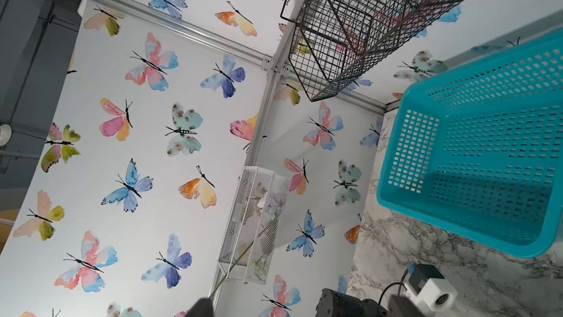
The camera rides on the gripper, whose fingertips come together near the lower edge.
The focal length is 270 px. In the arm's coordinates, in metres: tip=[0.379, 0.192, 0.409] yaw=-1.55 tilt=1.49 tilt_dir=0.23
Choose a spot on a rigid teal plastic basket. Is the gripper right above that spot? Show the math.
Rigid teal plastic basket: pixel (449, 223)
Where the gripper would land: right of the image
Offset right in the image ≈ -0.116 m
Offset up in the image ≈ 0.219 m
Image right, in the arm's axes = (cos(yaw), sin(yaw)) = (cos(-1.55), sin(-1.55)) = (0.021, -1.000)
Image up, in the arm's axes = (-sin(yaw), cos(yaw)) = (1.000, 0.021)
Move = offset right × image right + offset up × image up = -0.116 × (0.021, -1.000) + 0.219 × (1.000, 0.021) = (0.217, 0.121) m
Goal = tip + move = (0.379, 0.192) + (0.217, 0.121) = (0.596, 0.313) m
Length of the move = √(0.217² + 0.121²) = 0.248 m
Lined up (within 0.02 m)? 0.248 ≥ 0.02, so no
